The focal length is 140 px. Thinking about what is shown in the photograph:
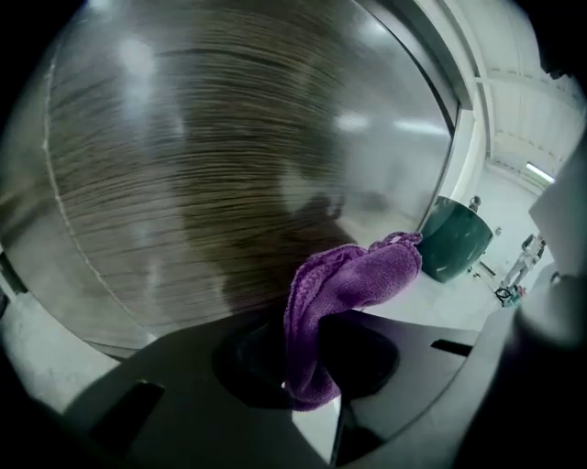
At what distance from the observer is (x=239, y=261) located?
0.253 feet

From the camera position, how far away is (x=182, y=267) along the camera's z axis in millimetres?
63

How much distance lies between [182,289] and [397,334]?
121 mm

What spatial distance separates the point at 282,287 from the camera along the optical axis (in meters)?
0.108

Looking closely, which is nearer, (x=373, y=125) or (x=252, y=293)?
(x=373, y=125)

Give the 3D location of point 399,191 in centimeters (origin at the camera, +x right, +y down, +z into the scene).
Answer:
(10.4, -4.5, 12.0)

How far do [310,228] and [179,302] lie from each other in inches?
4.01

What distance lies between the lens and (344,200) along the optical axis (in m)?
0.091

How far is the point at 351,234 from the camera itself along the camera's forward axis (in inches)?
4.55

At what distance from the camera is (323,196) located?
81 mm

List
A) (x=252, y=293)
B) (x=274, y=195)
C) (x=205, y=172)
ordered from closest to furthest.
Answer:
(x=205, y=172) → (x=274, y=195) → (x=252, y=293)

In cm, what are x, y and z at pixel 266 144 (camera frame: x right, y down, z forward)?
(-1.3, -3.9, 5.2)

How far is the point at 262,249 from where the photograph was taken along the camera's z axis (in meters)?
0.080

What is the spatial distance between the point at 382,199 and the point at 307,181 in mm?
81

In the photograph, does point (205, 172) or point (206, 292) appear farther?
point (206, 292)

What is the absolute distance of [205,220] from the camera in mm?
57

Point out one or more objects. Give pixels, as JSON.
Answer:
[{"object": "dark green bin", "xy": [454, 243]}, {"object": "purple cloth", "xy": [353, 280]}]

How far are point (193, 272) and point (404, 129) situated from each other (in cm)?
18.1
